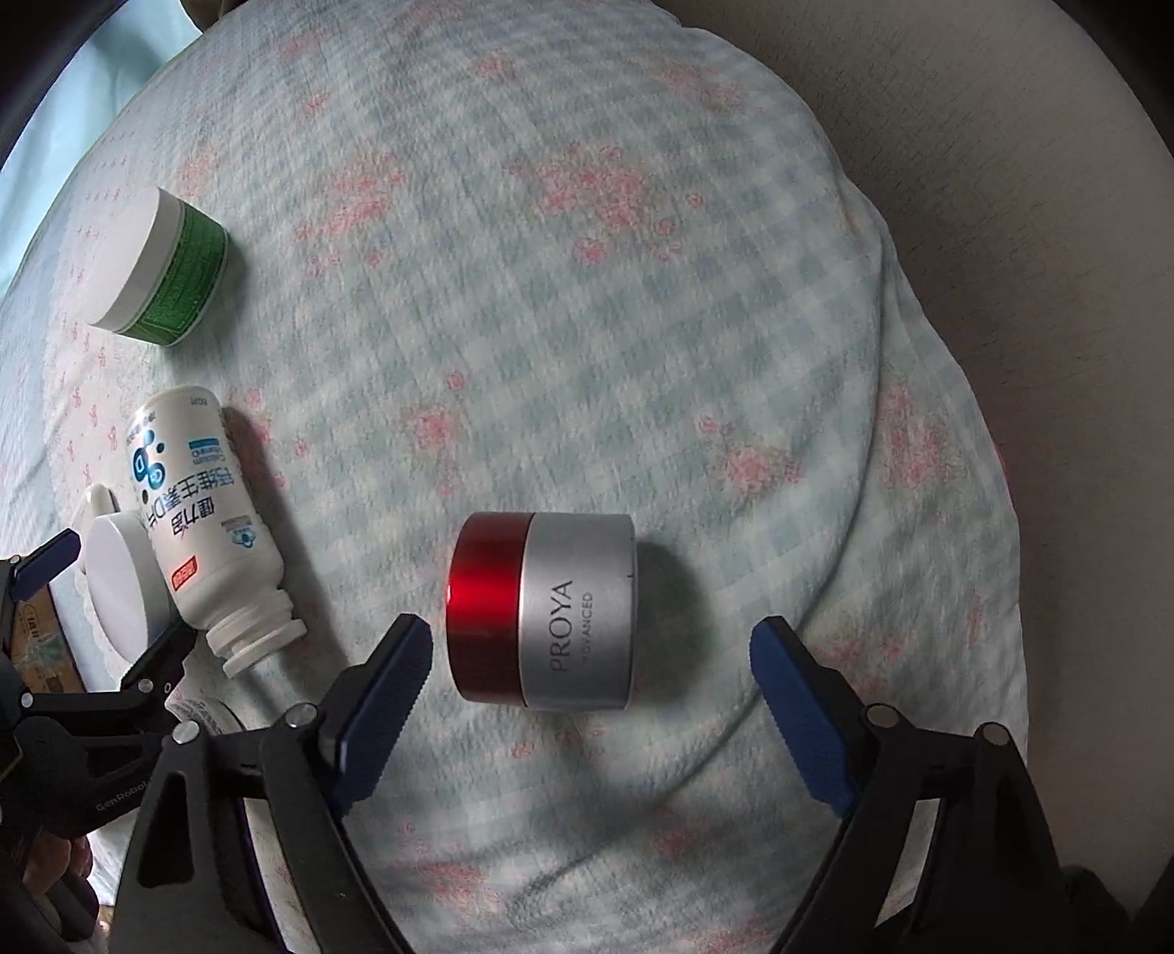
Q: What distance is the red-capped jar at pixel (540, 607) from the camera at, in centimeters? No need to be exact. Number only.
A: 10
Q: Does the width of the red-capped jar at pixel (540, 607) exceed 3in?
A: No
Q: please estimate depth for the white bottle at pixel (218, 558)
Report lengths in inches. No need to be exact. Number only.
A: 4
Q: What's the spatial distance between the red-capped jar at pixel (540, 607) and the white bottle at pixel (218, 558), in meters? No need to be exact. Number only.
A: 0.11
